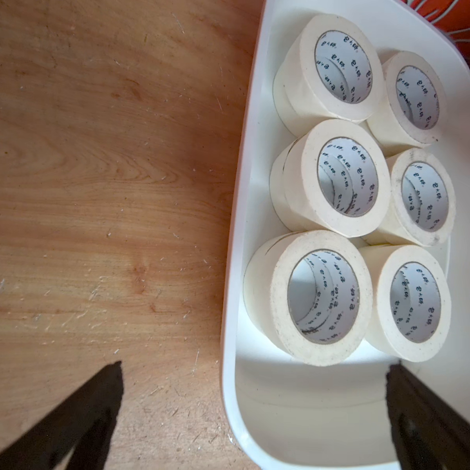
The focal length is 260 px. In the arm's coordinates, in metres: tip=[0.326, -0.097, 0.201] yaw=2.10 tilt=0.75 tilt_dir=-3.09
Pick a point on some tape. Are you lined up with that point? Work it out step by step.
Tape: pixel (320, 309)
Going straight down, the gripper lands at: (178, 315)
Offset right in the image ≈ 0.150 m
Offset up in the image ≈ 0.001 m
Image right, in the arm's axes = (cos(yaw), sin(yaw)) = (cos(2.10), sin(2.10)) = (-0.505, 0.863)
Image up, in the arm's axes = (-sin(yaw), cos(yaw)) = (-0.863, -0.505)
Move = offset right · image right + offset up · image up = 0.150 · (-0.505, 0.863) + 0.001 · (-0.863, -0.505) = (-0.077, 0.129) m
New position = tip + move = (0.326, -0.097) + (-0.077, 0.129) = (0.249, 0.032) m
Length of the move = √((-0.077)² + 0.129²) = 0.150 m
Lined up (within 0.02 m)? 0.150 ≥ 0.02, so no
